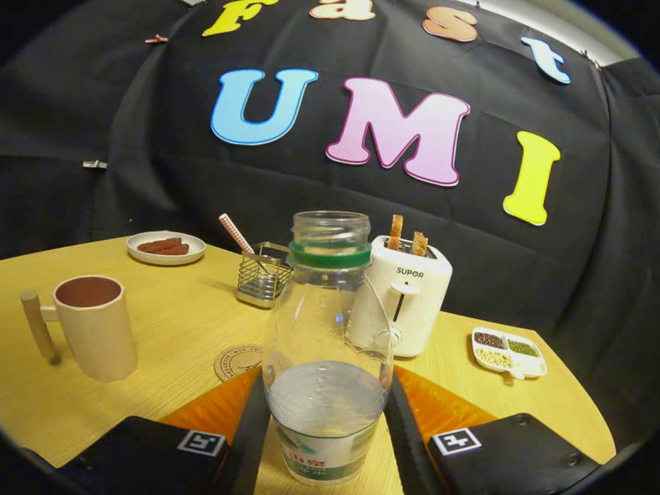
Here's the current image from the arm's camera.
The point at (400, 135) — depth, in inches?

about 24.9 inches

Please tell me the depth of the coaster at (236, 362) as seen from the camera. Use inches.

about 10.2 inches

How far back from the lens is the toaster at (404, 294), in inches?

about 12.8 inches

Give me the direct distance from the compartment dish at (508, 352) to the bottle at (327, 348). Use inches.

about 17.5 inches

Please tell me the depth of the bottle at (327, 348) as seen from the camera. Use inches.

about 3.8 inches

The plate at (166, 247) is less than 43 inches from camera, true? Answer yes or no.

yes

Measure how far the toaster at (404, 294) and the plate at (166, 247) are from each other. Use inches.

about 21.9 inches

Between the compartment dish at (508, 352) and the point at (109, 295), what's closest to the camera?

the point at (109, 295)

